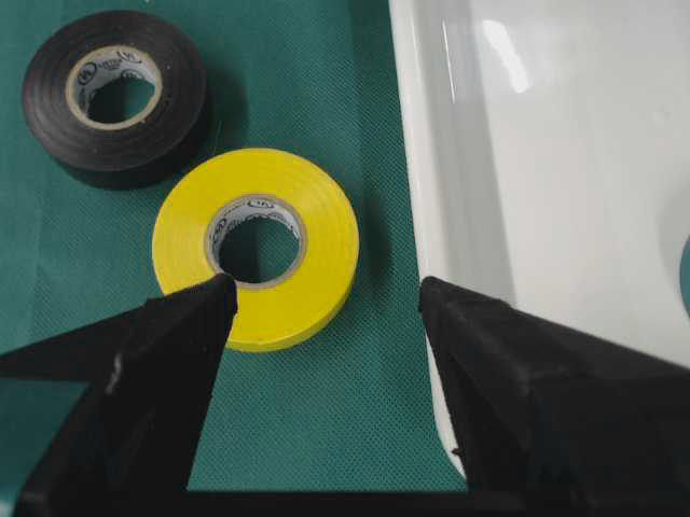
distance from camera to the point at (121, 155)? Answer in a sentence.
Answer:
The point at (121, 155) sits about 26 centimetres away.
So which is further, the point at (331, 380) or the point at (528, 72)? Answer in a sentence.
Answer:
The point at (528, 72) is farther.
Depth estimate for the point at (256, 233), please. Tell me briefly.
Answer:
Looks like 27 centimetres.
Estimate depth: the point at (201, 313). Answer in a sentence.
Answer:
That's 13 centimetres.
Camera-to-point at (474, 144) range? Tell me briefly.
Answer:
Looks like 28 centimetres.
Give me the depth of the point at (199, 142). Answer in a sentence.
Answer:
It's roughly 28 centimetres from the lens.
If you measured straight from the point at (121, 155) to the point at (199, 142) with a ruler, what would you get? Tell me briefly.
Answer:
3 centimetres or so.
